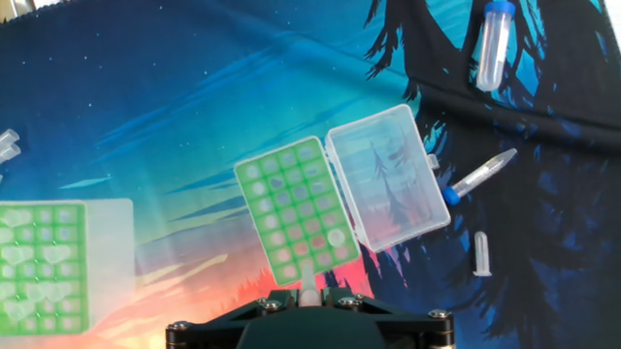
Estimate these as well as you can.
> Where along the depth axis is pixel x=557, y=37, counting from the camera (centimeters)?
about 55.2 centimeters
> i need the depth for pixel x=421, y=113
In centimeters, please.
about 54.8 centimeters
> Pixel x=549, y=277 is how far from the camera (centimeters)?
about 55.7 centimeters
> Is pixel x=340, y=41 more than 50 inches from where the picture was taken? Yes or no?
no
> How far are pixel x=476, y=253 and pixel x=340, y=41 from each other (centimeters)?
about 31.6 centimeters
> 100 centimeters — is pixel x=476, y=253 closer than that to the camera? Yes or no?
yes
